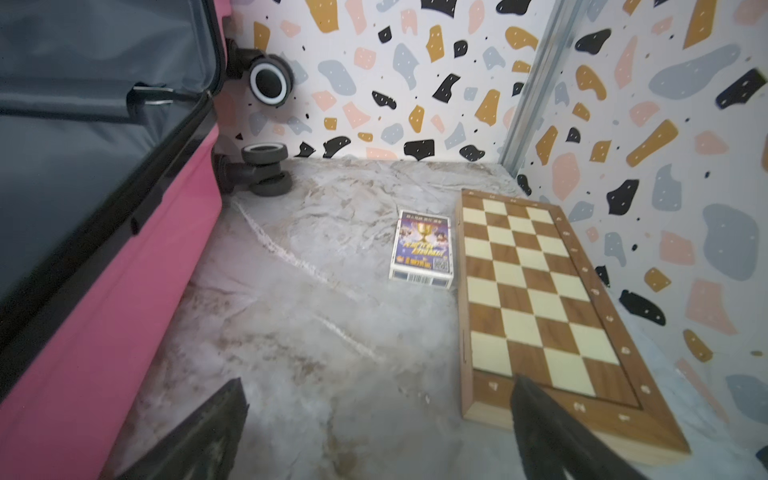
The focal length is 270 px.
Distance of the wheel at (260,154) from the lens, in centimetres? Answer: That's 31.3 cm.
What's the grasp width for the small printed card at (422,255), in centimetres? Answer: Close to 5.7 cm.
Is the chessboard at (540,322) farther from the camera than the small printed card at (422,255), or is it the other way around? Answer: The small printed card sits farther back.
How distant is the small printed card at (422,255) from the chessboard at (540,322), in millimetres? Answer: roughly 108 mm
